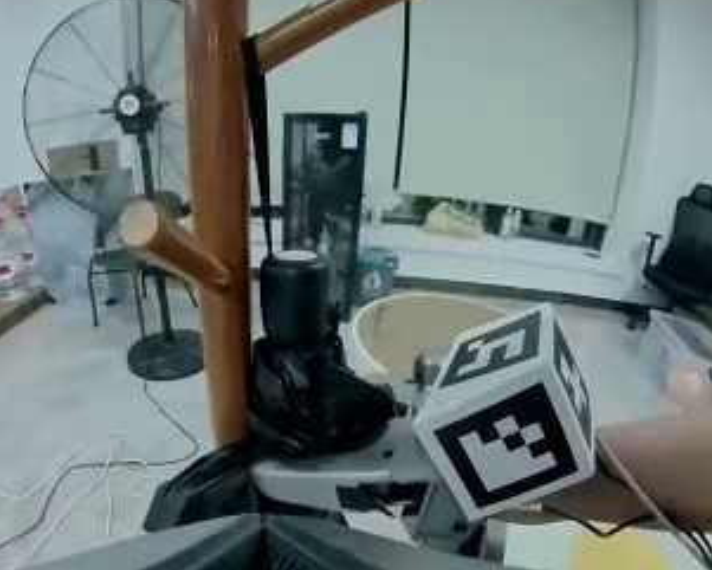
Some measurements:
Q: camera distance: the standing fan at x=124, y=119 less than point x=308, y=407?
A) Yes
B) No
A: B)
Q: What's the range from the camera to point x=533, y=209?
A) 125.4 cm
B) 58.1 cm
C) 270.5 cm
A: C)
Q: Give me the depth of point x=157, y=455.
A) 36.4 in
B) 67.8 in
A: A)
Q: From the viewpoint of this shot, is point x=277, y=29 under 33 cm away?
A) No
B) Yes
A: B)
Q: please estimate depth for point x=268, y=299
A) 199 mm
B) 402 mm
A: A)
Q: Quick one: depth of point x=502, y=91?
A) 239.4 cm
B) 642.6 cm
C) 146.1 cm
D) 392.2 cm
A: A)
